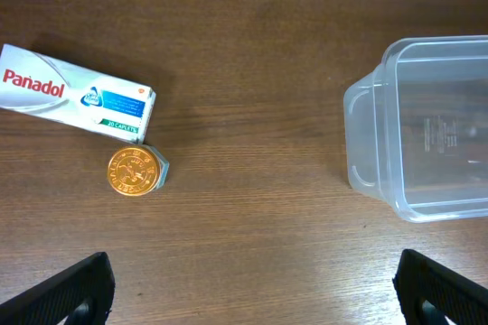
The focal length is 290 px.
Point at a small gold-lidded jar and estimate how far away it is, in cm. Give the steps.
Pixel: (136, 171)
Endpoints: (137, 145), (137, 195)
Size in the image = 195 - 145 = 50 px
Actual size ≈ 3.9 cm
Depth = focal length · actual size / size in the image = 290 · 3.9 / 50 = 22.6 cm
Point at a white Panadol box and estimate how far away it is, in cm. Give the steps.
Pixel: (46, 88)
Endpoints: (64, 123), (81, 67)
Size in the image = √((81 - 64)² + (123 - 67)²) = 59 px
Actual size ≈ 4.9 cm
Depth = focal length · actual size / size in the image = 290 · 4.9 / 59 = 24.1 cm
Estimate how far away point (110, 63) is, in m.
0.28
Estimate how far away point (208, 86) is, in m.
0.29
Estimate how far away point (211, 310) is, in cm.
28.8
